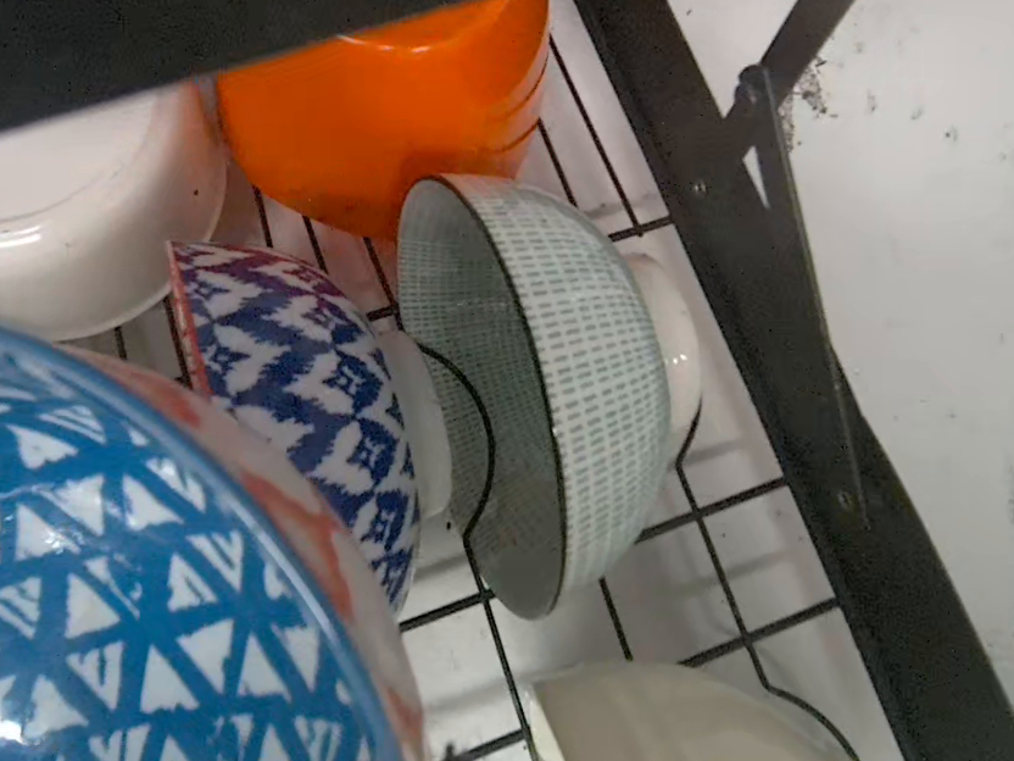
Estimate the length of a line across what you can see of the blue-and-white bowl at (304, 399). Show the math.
True span ~ 7.7 cm
Edges: (185, 244), (418, 507)
Span in the image = sqrt((418 - 185)**2 + (507 - 244)**2) = 351 px
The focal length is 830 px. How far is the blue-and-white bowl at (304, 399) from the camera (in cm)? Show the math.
Distance = focal length * true span / span in the image = 830 * 7.7 / 351 = 18.2 cm
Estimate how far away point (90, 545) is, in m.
0.13
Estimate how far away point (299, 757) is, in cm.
12.5
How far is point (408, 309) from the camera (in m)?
0.25
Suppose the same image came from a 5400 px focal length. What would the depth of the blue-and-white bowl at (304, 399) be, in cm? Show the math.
Distance = focal length * true span / span in the image = 5400 * 7.7 / 351 = 118.5 cm
